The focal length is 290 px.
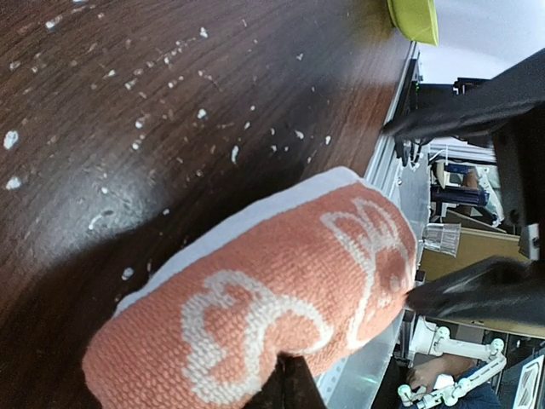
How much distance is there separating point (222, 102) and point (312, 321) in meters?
0.077

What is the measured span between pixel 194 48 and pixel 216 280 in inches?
2.87

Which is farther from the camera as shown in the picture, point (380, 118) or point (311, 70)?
point (380, 118)

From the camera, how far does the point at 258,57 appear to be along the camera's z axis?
0.106m

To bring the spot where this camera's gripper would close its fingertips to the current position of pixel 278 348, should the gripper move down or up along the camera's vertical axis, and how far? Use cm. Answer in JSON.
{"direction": "up", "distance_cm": 1.9}

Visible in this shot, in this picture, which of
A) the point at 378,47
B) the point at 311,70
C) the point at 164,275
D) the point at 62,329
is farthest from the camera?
the point at 378,47

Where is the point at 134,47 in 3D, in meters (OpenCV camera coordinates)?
(-0.041, -0.046, 0.064)

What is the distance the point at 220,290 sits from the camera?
61 mm

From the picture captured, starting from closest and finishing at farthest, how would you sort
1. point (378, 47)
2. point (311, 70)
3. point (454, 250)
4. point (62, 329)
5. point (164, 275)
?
point (62, 329) → point (164, 275) → point (311, 70) → point (378, 47) → point (454, 250)

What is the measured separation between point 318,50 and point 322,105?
0.033 metres

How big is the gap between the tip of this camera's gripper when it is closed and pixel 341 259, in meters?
0.044

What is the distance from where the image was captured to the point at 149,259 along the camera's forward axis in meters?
0.079

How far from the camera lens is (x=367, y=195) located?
0.118 meters

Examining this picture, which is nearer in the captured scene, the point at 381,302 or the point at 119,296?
the point at 119,296

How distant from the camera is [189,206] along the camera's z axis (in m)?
0.090

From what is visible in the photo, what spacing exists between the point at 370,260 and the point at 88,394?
101 millimetres

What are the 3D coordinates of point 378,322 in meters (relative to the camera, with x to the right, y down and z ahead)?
(0.037, 0.041, 0.099)

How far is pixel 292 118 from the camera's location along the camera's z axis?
0.132m

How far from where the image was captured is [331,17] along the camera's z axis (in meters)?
0.154

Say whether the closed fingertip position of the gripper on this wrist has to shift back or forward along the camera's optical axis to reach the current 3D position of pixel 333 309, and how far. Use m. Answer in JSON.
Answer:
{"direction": "back", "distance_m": 0.017}

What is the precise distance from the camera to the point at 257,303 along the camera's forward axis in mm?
62

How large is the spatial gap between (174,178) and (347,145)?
0.139 m

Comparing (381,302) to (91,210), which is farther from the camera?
(381,302)

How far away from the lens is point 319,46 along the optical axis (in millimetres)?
146

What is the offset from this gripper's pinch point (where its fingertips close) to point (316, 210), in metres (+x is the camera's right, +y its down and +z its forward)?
(0.011, -0.054, 0.003)

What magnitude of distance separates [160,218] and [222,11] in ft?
0.254

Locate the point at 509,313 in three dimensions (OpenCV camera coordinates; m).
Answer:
(0.078, 0.034, 0.072)
